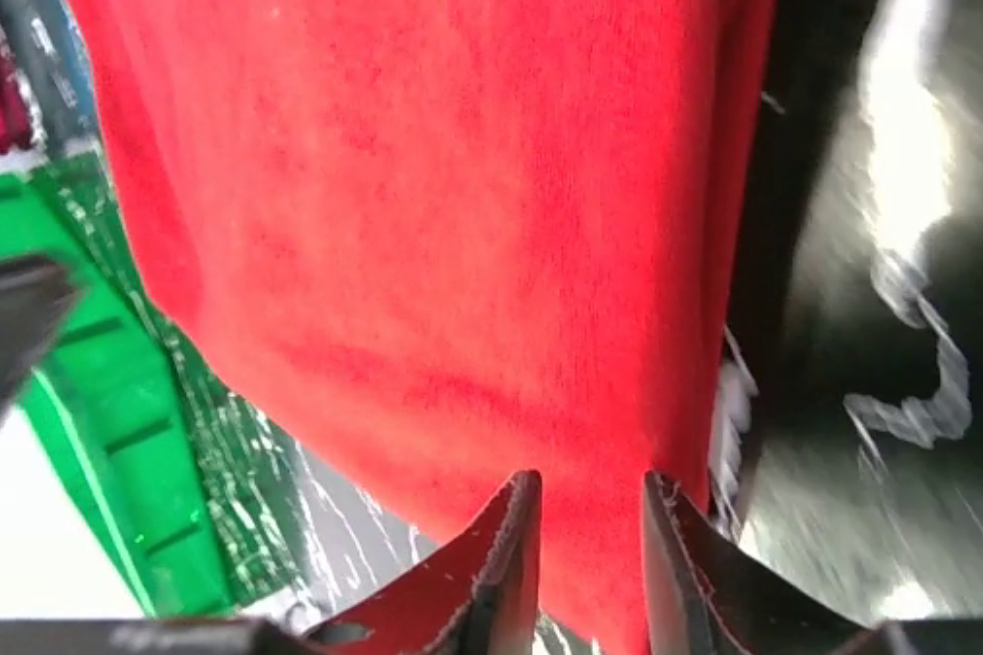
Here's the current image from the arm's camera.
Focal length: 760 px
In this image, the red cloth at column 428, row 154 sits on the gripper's left.
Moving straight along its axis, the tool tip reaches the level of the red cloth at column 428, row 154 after 6.3 cm.
